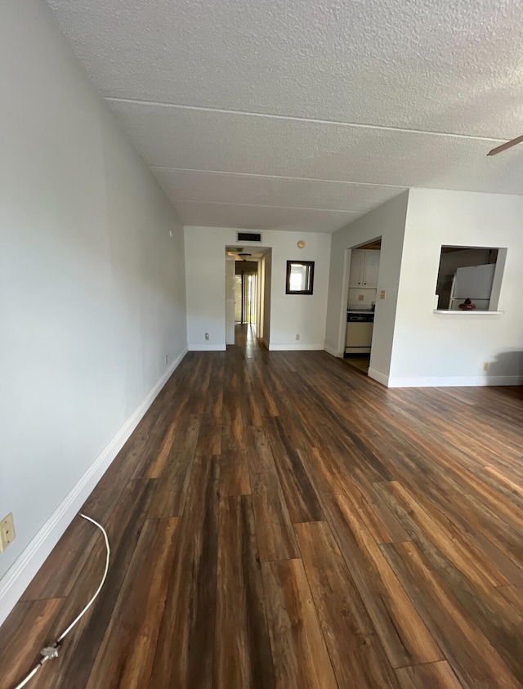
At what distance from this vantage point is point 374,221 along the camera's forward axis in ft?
12.6

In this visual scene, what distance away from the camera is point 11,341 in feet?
3.24

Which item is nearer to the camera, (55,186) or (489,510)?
(55,186)

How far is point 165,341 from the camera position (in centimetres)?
347

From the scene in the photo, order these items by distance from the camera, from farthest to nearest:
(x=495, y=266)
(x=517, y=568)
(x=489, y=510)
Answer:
(x=495, y=266)
(x=489, y=510)
(x=517, y=568)

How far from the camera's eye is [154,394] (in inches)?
115

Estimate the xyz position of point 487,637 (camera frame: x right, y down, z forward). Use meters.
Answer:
(0.79, 1.02, 0.92)

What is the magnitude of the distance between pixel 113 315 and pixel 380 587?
2.12m

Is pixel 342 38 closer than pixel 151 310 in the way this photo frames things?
Yes

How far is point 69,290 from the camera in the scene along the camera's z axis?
1.34 m

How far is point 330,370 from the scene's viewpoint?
4.26m

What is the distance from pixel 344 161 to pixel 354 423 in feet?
8.12

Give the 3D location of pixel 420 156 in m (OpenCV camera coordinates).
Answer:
(1.43, -1.70, 2.36)

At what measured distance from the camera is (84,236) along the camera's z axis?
4.89ft

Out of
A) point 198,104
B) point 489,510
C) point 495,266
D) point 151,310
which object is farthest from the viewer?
point 495,266

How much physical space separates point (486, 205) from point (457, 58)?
8.20 feet

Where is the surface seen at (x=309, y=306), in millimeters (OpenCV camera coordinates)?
(1016, -816, 5570)

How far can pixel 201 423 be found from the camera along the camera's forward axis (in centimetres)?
242

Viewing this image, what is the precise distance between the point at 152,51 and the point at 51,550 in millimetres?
2524

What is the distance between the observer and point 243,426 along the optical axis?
2379 millimetres

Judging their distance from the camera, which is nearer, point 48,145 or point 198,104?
point 48,145

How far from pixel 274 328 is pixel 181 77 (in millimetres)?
4233

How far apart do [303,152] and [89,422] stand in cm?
269
